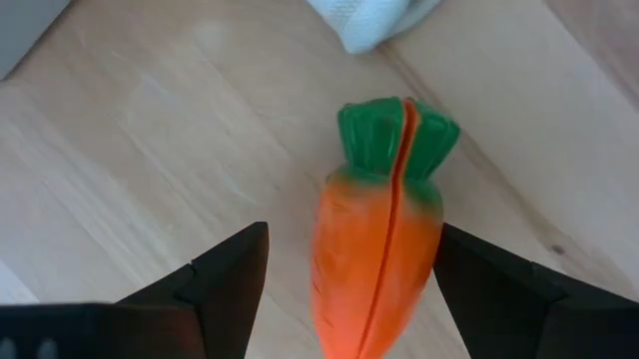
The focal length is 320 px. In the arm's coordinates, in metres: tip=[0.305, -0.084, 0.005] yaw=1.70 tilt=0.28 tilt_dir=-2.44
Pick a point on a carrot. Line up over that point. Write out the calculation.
Carrot: pixel (377, 227)
Spot straight below the gripper: (351, 238)
Gap right in the image ~ 0.008 m
Gap up in the image ~ 0.010 m
Image right, in the arm's axes = (cos(yaw), sin(yaw)) = (cos(1.70), sin(1.70)) = (-0.129, 0.992)
Image up, in the arm's axes = (-sin(yaw), cos(yaw)) = (-0.992, -0.129)
Move = gap right * image right + gap up * image up = 0.008 * (-0.129, 0.992) + 0.010 * (-0.992, -0.129) = (-0.011, 0.007) m
Goal = tip + move = (0.305, -0.084) + (-0.011, 0.007) = (0.294, -0.077) m
Distance to move = sqrt((-0.011)**2 + 0.007**2) = 0.013 m
Already lined up (within 0.02 m)? 0.013 < 0.02, so yes
